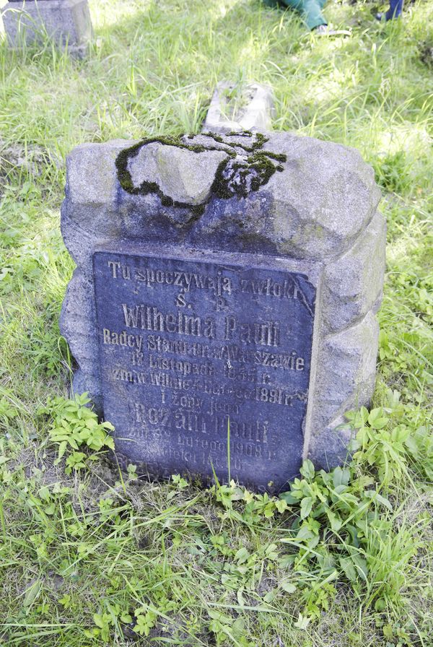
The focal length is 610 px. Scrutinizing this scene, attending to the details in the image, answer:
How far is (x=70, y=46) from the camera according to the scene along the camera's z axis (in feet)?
15.2

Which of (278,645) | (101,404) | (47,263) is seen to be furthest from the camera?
(47,263)

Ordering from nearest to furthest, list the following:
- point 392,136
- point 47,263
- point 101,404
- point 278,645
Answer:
point 278,645, point 101,404, point 47,263, point 392,136

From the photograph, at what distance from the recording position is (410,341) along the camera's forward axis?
2768mm

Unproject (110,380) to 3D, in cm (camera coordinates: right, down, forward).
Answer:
(-40, 22, 230)

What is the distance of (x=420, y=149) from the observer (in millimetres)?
3953

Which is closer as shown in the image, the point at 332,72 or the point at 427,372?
the point at 427,372

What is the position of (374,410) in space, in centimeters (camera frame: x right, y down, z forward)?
(56, 31, 217)

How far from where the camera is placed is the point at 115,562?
205cm

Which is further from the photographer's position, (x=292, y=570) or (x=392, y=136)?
(x=392, y=136)

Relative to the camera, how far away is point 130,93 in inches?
165

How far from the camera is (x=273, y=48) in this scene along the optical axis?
4.90m

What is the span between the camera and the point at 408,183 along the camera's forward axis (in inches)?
148

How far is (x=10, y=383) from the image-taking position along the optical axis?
2654mm

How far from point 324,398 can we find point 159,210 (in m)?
0.86

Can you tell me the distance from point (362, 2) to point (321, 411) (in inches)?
185

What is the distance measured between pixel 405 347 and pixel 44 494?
166 cm

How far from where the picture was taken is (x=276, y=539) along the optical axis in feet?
6.97

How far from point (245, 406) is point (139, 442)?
485mm

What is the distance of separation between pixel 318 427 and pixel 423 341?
0.85 m

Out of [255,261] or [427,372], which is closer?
[255,261]

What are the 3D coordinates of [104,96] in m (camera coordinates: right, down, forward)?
(-0.77, -1.56, 4.23)

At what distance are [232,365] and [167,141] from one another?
2.60 ft
